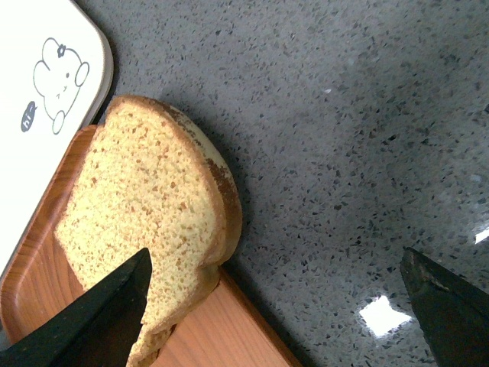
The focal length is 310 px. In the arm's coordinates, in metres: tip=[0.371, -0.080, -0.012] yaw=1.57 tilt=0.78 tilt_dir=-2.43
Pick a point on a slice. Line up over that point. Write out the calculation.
Slice: pixel (155, 189)
Going straight down, the gripper lands at: (319, 239)
Error right in the picture ~ -0.068 m
Error up in the picture ~ 0.022 m
Picture right, in the arm's axes = (cos(yaw), sin(yaw)) = (cos(1.57), sin(1.57)) = (0.001, 1.000)
Picture up, in the arm's axes = (-sin(yaw), cos(yaw)) = (-1.000, 0.001)
Move = error right * picture right + error up * picture up = -0.068 * (0.001, 1.000) + 0.022 * (-1.000, 0.001) = (-0.022, -0.068) m
Target = tip + move = (0.371, -0.080) + (-0.022, -0.068) = (0.349, -0.148) m
Length of the move = sqrt((-0.022)**2 + (-0.068)**2) = 0.071 m
Lined up to begin with (within 0.02 m)? 0.071 >= 0.02, so no
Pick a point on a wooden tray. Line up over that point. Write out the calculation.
Wooden tray: pixel (223, 334)
Going straight down, the gripper lands at: (319, 239)
Error right in the picture ~ -0.052 m
Error up in the picture ~ -0.057 m
Picture right, in the arm's axes = (cos(yaw), sin(yaw)) = (cos(1.57), sin(1.57)) = (0.001, 1.000)
Picture up, in the arm's axes = (-sin(yaw), cos(yaw)) = (-1.000, 0.001)
Move = error right * picture right + error up * picture up = -0.052 * (0.001, 1.000) + (-0.057) * (-1.000, 0.001) = (0.057, -0.052) m
Target = tip + move = (0.371, -0.080) + (0.057, -0.052) = (0.428, -0.132) m
Length of the move = sqrt(0.057**2 + (-0.052)**2) = 0.077 m
Lined up to begin with (within 0.02 m)? 0.077 >= 0.02, so no
